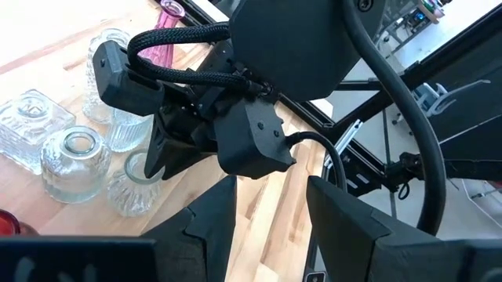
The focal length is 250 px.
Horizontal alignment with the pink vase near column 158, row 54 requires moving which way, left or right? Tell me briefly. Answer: The pink vase near column 158, row 54? left.
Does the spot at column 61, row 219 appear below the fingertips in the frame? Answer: Yes.
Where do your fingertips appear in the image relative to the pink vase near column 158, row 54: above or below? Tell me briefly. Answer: In the image, the fingertips are below the pink vase near column 158, row 54.
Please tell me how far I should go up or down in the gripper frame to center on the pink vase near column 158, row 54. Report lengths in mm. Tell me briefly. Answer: 51 millimetres up in the wrist view.
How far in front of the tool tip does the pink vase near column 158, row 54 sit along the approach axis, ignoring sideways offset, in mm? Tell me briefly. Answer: Around 329 millimetres forward.
